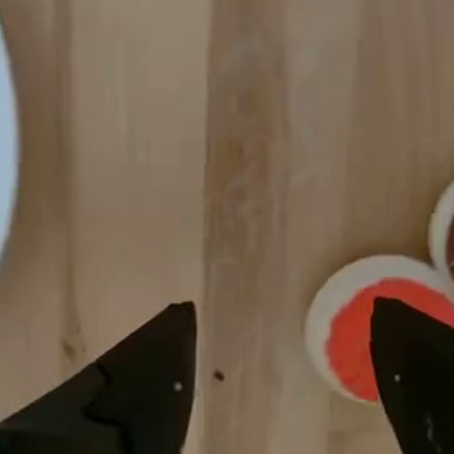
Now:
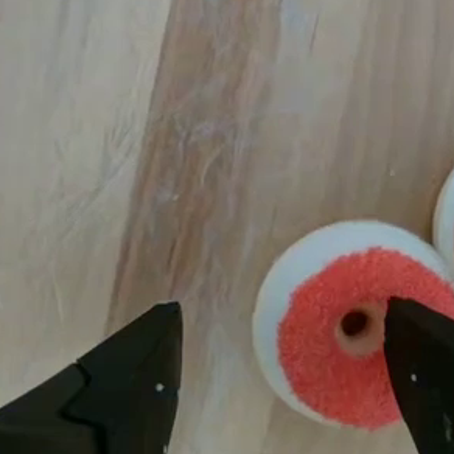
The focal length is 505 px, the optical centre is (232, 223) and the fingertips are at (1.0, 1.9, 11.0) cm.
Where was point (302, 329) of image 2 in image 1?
[342, 342]
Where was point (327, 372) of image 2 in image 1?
[365, 369]
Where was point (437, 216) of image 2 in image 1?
[431, 238]
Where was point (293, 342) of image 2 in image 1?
[337, 351]
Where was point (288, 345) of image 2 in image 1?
[334, 354]
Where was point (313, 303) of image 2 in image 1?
[347, 323]
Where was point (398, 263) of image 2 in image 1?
[402, 288]
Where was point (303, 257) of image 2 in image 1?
[335, 289]
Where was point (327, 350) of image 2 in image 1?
[363, 354]
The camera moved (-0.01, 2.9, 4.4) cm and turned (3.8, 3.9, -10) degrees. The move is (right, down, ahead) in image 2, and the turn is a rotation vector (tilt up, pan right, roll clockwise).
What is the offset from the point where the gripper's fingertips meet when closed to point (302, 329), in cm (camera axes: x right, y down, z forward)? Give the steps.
In image 1: (342, 342)
Lens distortion: small
Corrected for the turn = (342, 342) rotated by (-3.8, -3.9, 10) degrees = (283, 391)
Disparity in y = 391 - 329 = 62 px
Pixels from centre = 391 - 223 = 168 px
Depth = (focal length * move down - pixels from centre * move ahead) / disparity = (505 * 2.9 - 168 * 4.4) / 62 = (1464.5 - 739.2) / 62 = 725.3 / 62 = 11.7 cm
Right of the camera = (x - centre x) * depth / focal length = (302 - 232) * 11.7 / 505 = 1.6 cm
Down from the camera = (y - centre y) * depth / focal length = (329 - 223) * 11.7 / 505 = 2.5 cm
From the fingertips = (right, down, depth) - fingertips = (1.6, 2.5, 11.7) - (1.0, 1.9, 11.0) = (0.6, 0.6, 0.7) cm
If I closed now, would that point be between the fingertips? yes
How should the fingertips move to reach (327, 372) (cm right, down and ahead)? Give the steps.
In image 1: (365, 369)
Lens distortion: small
Corrected for the turn = (365, 369) rotated by (-3.8, -3.9, 10) degrees = (301, 422)
Disparity in y = 422 - 372 = 50 px
Pixels from centre = 422 - 223 = 199 px
Depth = (focal length * move down - pixels from centre * move ahead) / disparity = (505 * 2.9 - 199 * 4.4) / 50 = (1464.5 - 875.6) / 50 = 588.9 / 50 = 11.8 cm
Right of the camera = (x - centre x) * depth / focal length = (327 - 232) * 11.8 / 505 = 2.2 cm
Down from the camera = (y - centre y) * depth / focal length = (372 - 223) * 11.8 / 505 = 3.5 cm
From the fingertips = (right, down, depth) - fingertips = (2.2, 3.5, 11.8) - (1.0, 1.9, 11.0) = (1.2, 1.6, 0.8) cm
If I closed now, would that point be between the fingertips? maybe
